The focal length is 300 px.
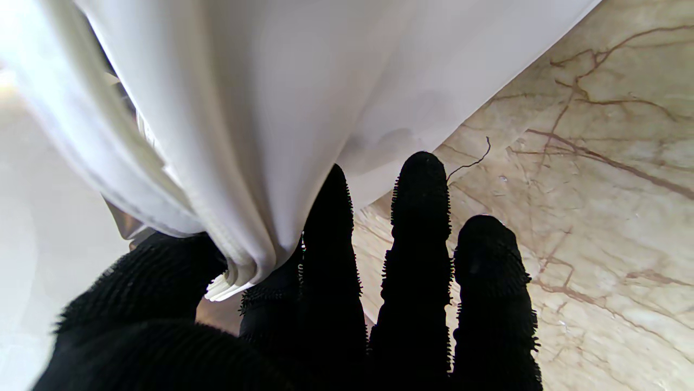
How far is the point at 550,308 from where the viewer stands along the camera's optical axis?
0.588ft

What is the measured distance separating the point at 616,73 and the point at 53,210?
2.340ft

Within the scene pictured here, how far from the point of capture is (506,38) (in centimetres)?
12.2

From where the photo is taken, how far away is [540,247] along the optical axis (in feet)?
0.532

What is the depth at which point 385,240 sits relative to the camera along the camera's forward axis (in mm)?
292

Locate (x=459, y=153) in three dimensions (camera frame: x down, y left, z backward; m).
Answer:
(-0.030, -0.069, -0.169)

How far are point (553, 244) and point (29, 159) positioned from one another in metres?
0.834

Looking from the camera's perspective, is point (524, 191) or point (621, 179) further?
point (524, 191)

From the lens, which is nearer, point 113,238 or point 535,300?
point 535,300

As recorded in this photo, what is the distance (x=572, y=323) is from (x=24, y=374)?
56.8 centimetres

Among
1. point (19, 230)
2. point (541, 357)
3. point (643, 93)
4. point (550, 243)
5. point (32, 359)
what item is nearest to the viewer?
point (643, 93)

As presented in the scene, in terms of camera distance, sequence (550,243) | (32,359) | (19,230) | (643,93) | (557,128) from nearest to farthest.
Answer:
(643,93) < (557,128) < (550,243) < (32,359) < (19,230)

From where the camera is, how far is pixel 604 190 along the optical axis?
124 mm

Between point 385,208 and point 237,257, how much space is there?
18.8 centimetres

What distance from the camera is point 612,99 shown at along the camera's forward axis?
10.7 cm

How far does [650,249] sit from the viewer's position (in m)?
0.122

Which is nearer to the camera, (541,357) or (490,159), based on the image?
(490,159)

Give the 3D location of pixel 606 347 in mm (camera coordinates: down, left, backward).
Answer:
(79, -150, -163)

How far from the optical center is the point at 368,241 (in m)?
0.321

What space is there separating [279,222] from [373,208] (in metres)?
0.190

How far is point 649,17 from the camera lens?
90 millimetres

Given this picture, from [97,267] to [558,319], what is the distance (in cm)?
57.5

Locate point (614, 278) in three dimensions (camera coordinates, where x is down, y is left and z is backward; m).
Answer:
(0.035, -0.132, -0.140)
